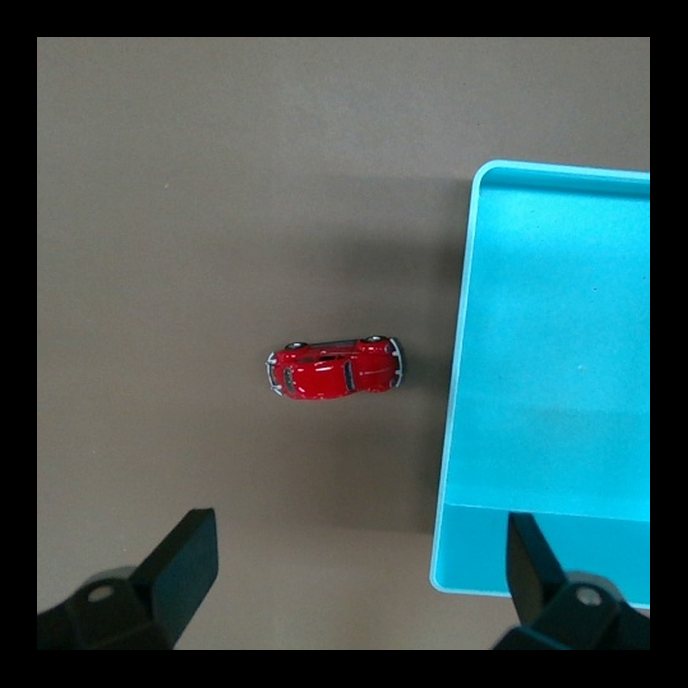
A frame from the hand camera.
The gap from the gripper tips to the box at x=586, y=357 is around 31.6 centimetres.
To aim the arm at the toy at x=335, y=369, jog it 3.8 centimetres to the left and 1.3 centimetres up.
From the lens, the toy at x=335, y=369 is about 40.0 centimetres away.
